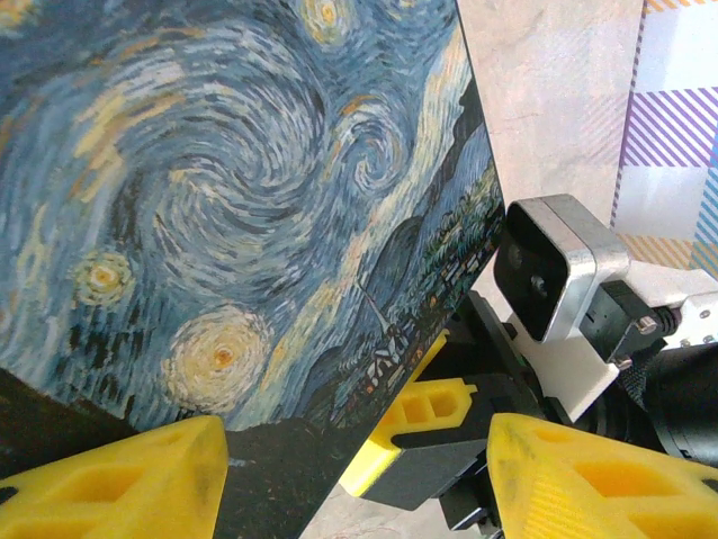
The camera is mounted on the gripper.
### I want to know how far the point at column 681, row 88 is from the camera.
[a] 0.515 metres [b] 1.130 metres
[a]

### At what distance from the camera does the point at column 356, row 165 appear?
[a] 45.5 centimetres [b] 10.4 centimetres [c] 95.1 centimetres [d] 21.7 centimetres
[b]

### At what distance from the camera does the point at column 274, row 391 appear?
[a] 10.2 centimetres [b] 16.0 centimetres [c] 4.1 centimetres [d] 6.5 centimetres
[a]

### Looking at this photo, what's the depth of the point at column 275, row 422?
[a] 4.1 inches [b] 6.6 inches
[a]

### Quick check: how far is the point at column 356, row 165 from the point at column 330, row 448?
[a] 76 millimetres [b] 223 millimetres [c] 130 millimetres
[a]

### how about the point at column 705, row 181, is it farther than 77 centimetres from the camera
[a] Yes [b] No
[b]

